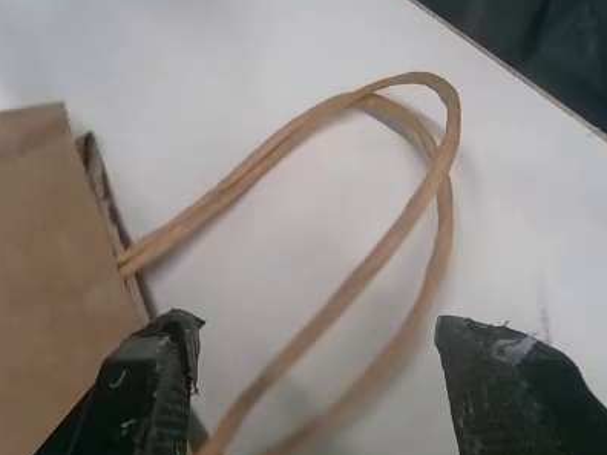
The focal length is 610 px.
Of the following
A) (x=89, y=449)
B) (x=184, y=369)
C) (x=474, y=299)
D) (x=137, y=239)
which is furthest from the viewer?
(x=137, y=239)

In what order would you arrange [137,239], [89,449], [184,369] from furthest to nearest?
[137,239], [184,369], [89,449]

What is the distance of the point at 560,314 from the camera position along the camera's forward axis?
5.46 inches

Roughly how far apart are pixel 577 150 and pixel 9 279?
0.144 meters

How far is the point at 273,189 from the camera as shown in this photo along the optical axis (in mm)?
171

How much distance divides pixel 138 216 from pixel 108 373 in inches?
4.53

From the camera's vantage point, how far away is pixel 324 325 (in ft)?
0.493

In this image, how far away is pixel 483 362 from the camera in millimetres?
85

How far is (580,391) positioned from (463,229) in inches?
3.13

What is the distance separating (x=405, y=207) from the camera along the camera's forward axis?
155mm

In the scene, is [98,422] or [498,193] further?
[498,193]

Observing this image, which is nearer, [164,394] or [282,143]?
[164,394]

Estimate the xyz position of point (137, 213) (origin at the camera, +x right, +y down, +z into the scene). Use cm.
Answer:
(-5.2, -0.4, 18.7)

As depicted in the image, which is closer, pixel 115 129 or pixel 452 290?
pixel 452 290

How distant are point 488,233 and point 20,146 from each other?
129 millimetres

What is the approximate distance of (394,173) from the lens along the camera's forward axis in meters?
0.160

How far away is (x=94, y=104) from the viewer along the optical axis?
212 mm

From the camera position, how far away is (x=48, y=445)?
6.7cm

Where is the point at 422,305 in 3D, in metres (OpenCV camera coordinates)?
(0.028, 0.018, 0.143)

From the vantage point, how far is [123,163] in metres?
0.196

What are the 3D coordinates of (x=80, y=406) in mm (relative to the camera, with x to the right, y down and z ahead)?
(-27, 22, 71)

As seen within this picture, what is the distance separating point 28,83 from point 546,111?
18.4 centimetres

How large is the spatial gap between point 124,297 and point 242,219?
3.9 centimetres
